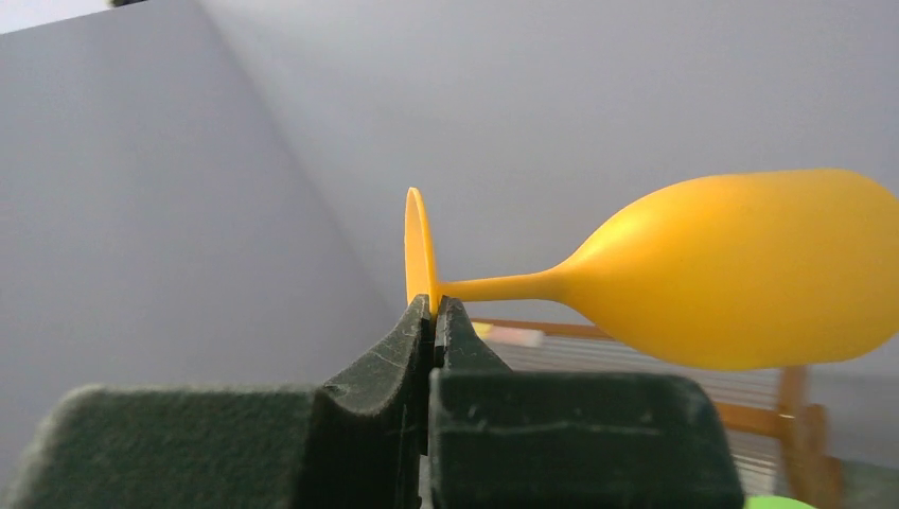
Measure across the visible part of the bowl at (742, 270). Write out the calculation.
Physical size ≈ 6.1 cm
Edge pixels: (649, 194), (657, 358)
Apparent size = √((657 - 649)² + (358 - 194)²) = 164 px
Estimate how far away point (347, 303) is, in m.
0.883
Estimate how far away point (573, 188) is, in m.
0.574
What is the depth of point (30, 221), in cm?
55.7
